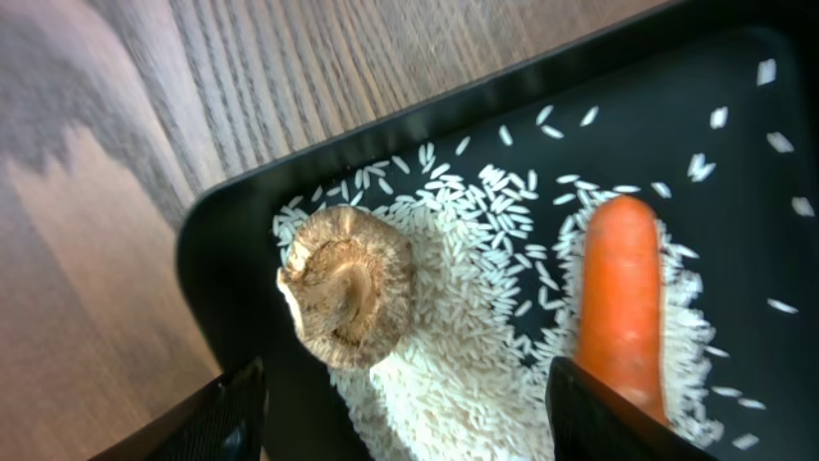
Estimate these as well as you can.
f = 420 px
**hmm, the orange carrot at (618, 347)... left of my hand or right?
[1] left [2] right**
2

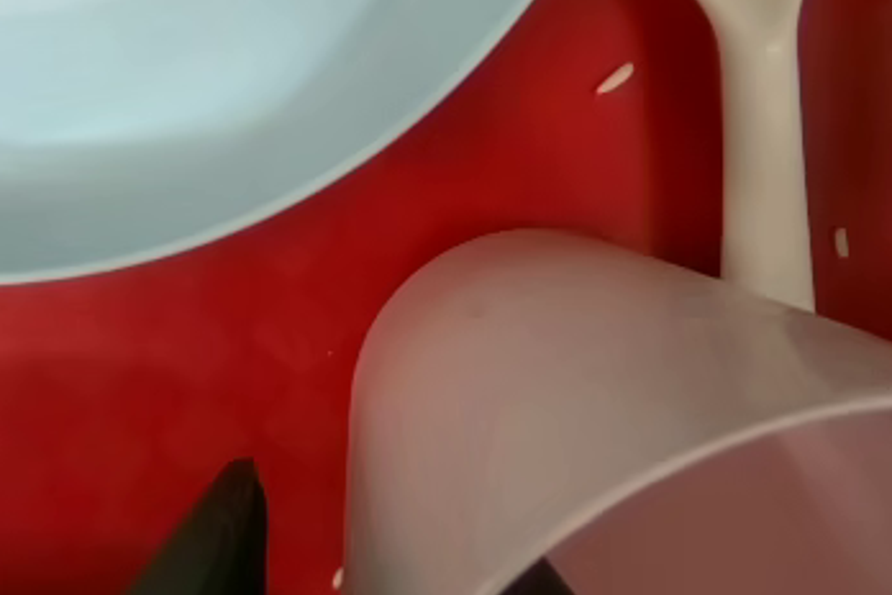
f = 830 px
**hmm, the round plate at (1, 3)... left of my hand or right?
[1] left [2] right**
1

